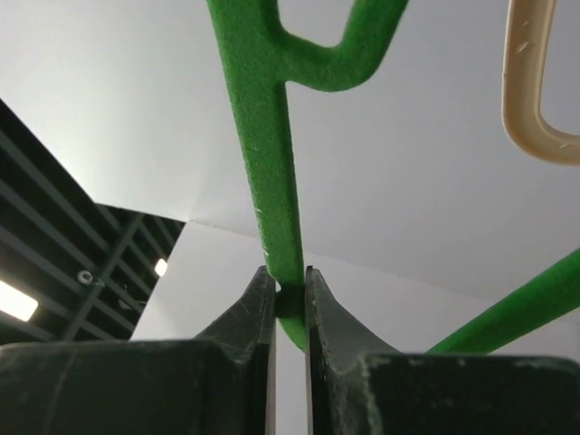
camera distance the surface at column 435, row 244 minus the surface at column 553, row 157 = 52.7cm.
camera distance the surface at column 467, row 111 minus the surface at column 15, row 417 = 44.3cm.
camera distance the surface at column 7, row 128 minus the surface at column 471, row 142 = 123.3cm.
the surface at column 436, row 94 distance from lens = 46.8cm.
the surface at column 7, row 128–the surface at column 553, row 157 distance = 212.2cm.
direct distance the surface at column 436, row 94–the surface at column 467, row 111 = 4.5cm.
range the surface at column 15, row 417 to the surface at column 471, row 142 = 55.5cm.
